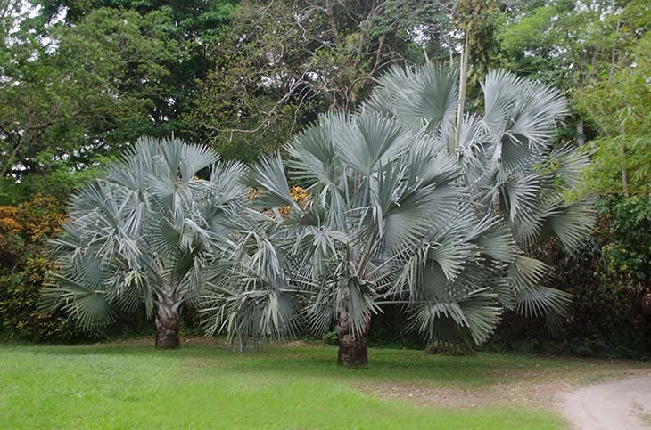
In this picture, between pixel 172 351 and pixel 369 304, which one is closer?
pixel 369 304

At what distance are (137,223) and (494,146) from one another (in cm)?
657

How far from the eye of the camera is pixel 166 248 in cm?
1195

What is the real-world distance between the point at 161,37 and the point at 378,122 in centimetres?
1472

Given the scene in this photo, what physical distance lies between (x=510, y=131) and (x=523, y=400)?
4.75 m

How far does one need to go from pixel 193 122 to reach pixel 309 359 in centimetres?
1175

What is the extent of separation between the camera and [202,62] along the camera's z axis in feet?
80.7

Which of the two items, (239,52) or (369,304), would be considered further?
(239,52)

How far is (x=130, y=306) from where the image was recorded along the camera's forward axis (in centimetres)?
1410

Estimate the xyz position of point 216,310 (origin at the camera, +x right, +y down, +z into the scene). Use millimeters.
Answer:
(-1790, 1563, 11297)

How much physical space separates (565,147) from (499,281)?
3716 millimetres

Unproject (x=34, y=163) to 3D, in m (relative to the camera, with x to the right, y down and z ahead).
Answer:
(-8.38, -1.49, 19.84)

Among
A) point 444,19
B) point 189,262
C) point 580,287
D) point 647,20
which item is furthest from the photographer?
point 444,19

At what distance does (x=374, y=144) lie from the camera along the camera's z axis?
10.2m

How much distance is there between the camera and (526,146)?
11727 mm

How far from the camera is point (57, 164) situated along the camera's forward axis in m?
18.7

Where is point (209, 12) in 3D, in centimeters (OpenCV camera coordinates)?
(-392, -683, 2325)

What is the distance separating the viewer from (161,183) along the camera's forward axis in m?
12.6

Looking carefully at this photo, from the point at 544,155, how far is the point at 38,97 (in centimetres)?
1168

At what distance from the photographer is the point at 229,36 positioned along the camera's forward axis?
21.6m

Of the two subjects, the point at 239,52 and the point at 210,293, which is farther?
the point at 239,52

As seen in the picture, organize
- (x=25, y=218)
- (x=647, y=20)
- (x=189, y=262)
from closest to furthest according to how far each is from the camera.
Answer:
(x=647, y=20), (x=189, y=262), (x=25, y=218)

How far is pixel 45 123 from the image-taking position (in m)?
17.6
